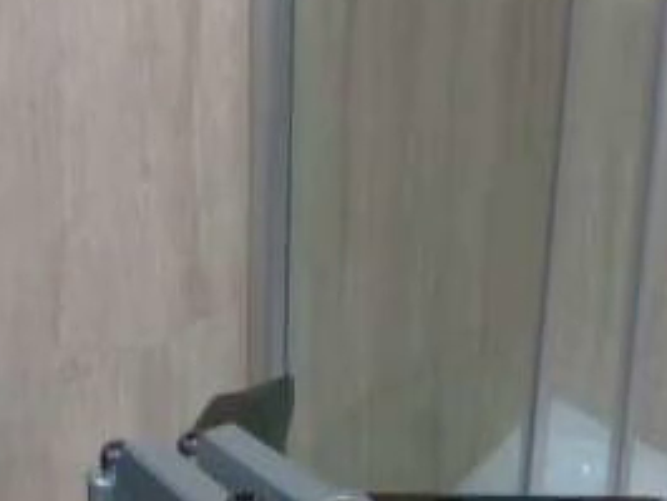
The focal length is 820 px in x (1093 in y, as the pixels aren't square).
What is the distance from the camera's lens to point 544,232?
717 mm

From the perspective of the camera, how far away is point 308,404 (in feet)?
3.139

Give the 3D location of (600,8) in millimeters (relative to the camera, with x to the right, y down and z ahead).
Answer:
(227, -153, 657)

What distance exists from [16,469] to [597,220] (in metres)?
0.567

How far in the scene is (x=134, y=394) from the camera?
2.967 ft

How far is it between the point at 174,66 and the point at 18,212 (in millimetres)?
180

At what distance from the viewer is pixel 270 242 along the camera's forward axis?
0.938m

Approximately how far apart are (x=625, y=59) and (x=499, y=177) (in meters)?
0.144

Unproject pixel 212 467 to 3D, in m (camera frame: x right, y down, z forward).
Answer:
(-0.021, 0.029, 0.157)

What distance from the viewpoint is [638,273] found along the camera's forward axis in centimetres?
69.7

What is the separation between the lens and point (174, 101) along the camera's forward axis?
33.66 inches

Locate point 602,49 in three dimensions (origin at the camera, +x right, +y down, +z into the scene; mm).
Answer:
(231, -128, 664)

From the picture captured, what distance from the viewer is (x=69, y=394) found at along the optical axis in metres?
0.849

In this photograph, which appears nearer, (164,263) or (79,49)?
(79,49)

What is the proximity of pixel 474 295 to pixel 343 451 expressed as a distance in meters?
0.243

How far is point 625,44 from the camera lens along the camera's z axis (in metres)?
0.657

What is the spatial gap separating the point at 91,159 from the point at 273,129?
0.192 meters

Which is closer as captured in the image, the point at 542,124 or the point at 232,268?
the point at 542,124

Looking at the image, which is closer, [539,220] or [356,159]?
[539,220]

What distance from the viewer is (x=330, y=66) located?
856 millimetres

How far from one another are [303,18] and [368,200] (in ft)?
0.534
